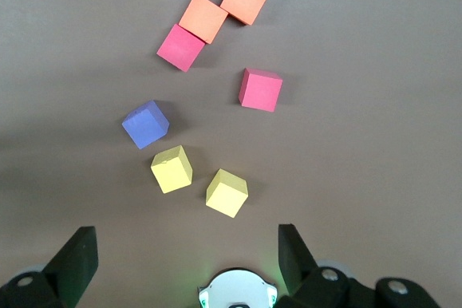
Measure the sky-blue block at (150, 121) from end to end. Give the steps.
Actual size ≈ 7.3 cm
Edges: (130, 135), (162, 113)
Apparent size = √((162 - 130)² + (135 - 113)²) = 39 px
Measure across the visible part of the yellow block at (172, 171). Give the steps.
Actual size ≈ 8.1 cm
Edges: (164, 151), (179, 188)
Apparent size = √((179 - 164)² + (188 - 151)²) = 40 px
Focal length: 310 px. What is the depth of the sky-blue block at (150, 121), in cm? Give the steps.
Depth = focal length × actual size / apparent size = 310 × 7.3 / 39 = 58.0 cm
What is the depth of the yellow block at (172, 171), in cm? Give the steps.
Depth = focal length × actual size / apparent size = 310 × 8.1 / 40 = 62.8 cm
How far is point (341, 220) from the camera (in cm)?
68.5
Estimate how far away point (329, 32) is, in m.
0.560
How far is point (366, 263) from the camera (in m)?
0.720
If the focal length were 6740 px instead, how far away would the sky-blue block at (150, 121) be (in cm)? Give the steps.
Depth = focal length × actual size / apparent size = 6740 × 7.3 / 39 = 1261.6 cm
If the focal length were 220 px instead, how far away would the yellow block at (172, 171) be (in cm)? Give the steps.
Depth = focal length × actual size / apparent size = 220 × 8.1 / 40 = 44.5 cm
